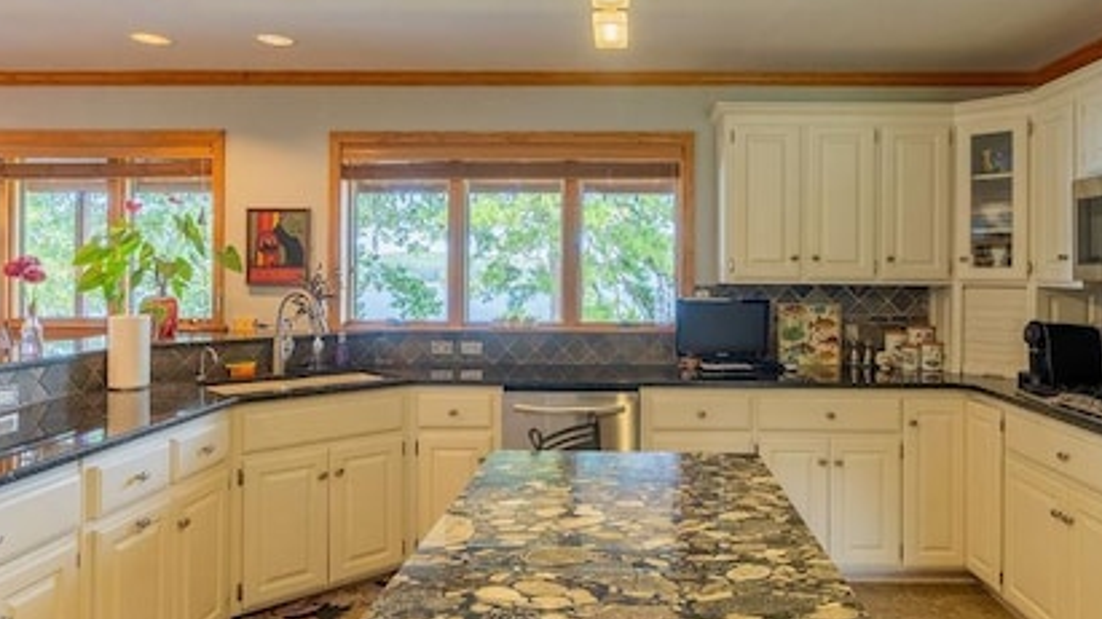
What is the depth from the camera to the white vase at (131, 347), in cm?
310.5
